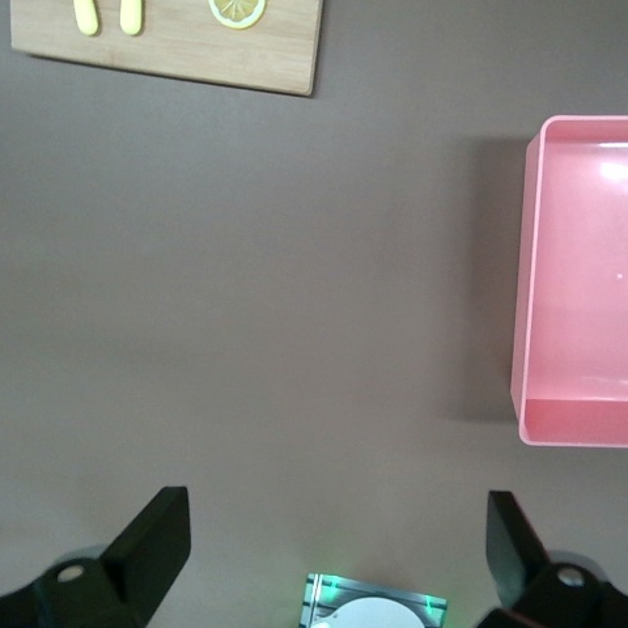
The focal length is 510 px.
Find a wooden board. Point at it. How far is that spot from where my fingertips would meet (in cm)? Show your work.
Where the fingertips would meet: pixel (342, 500), depth ≈ 16.4 cm
Wooden board: pixel (182, 42), depth ≈ 54.0 cm
Ahead = object depth - fingertip depth = 54.0 - 16.4 = 37.6 cm
Right of the fingertips ≈ -19.7 cm
Down from the fingertips ≈ -35.4 cm
Total distance = √(ahead² + right² + down²) = √(37.6² + (-19.7)² + (-35.4)²) = 55.3 cm
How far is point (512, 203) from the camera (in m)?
0.565
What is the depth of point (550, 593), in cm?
9.9
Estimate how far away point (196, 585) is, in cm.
71.5
